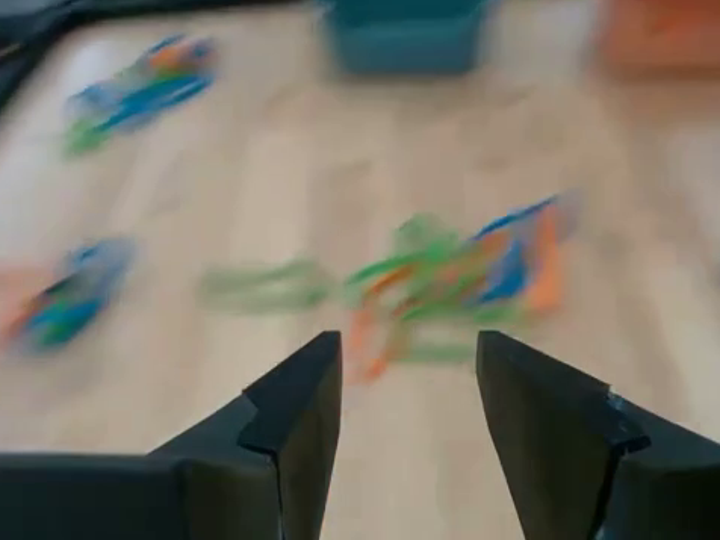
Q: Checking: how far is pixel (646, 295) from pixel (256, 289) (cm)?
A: 22.6 cm.
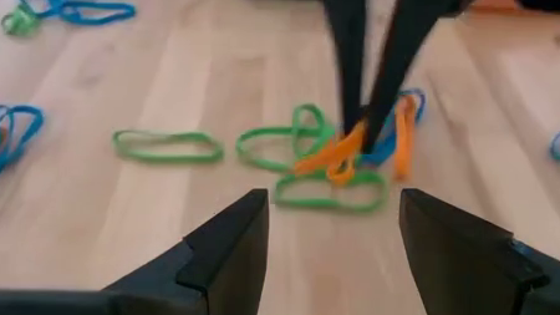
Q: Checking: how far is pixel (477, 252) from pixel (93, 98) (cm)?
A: 32.3 cm.
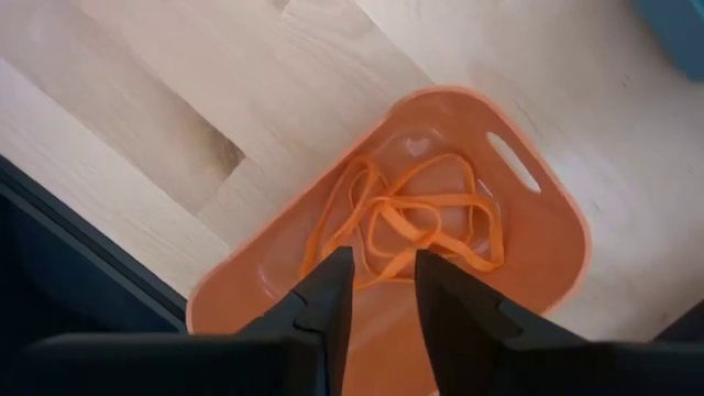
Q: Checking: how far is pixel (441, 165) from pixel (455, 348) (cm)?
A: 12.2 cm.
